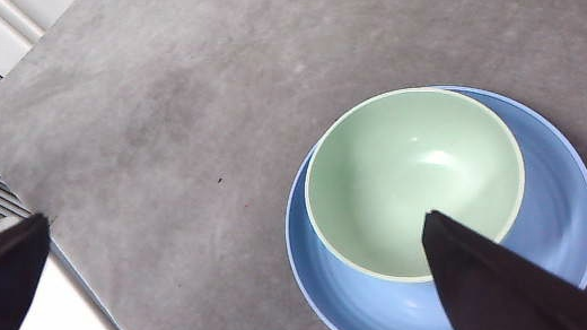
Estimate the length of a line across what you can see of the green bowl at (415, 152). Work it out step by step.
Physical span ≈ 13.3 cm
Edge pixels: (319, 235), (507, 128)
Apparent span = √((507 - 319)² + (235 - 128)²) = 216 px
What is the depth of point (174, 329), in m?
0.41
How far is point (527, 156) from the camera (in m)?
0.34
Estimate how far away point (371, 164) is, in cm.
37.6
